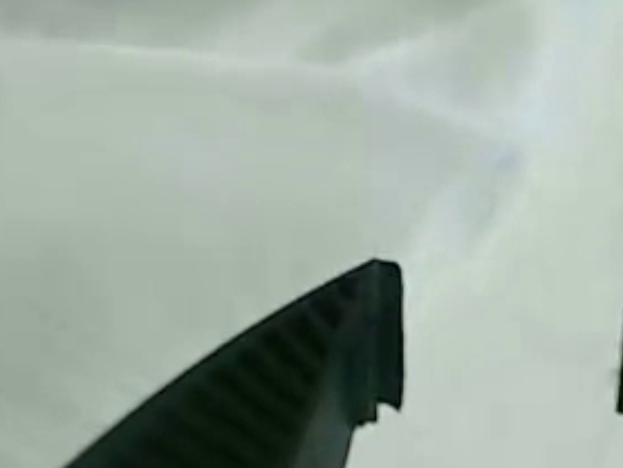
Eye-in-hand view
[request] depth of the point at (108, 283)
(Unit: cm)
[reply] Roughly 20.7 cm.
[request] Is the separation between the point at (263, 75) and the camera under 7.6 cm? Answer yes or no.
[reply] no
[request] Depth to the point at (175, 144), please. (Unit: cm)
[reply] I'd say 19.3 cm.
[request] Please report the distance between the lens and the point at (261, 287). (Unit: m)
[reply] About 0.205 m.
